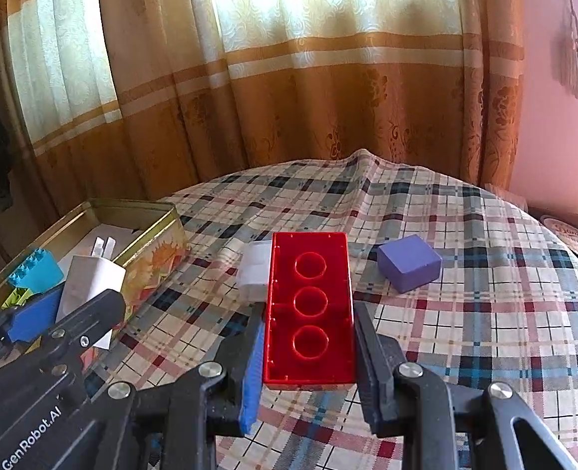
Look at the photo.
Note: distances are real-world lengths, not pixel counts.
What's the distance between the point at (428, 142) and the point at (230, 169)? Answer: 49.2 centimeters.
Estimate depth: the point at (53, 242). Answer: 31.6 centimeters.
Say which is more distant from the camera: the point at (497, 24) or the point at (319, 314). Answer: The point at (497, 24).
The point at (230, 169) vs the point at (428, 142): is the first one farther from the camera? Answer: Yes.
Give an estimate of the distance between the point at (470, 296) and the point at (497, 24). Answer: 50.5 centimeters.
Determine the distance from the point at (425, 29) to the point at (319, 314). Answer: 63.6 centimeters.
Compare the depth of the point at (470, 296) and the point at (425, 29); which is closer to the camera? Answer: The point at (470, 296).
